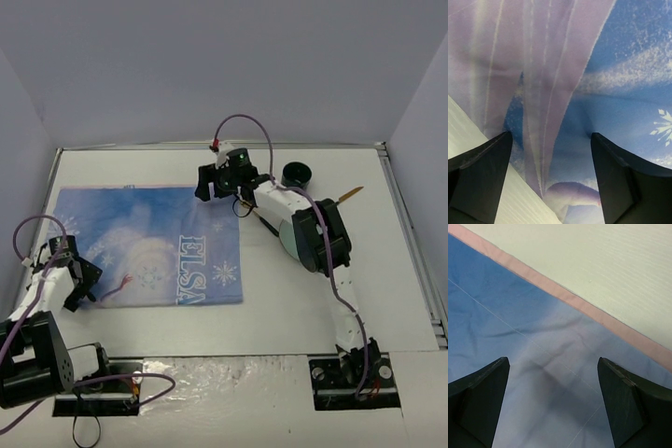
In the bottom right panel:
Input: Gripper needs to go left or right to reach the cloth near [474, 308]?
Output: left
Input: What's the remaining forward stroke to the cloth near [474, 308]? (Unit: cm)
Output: about 7.7 centimeters
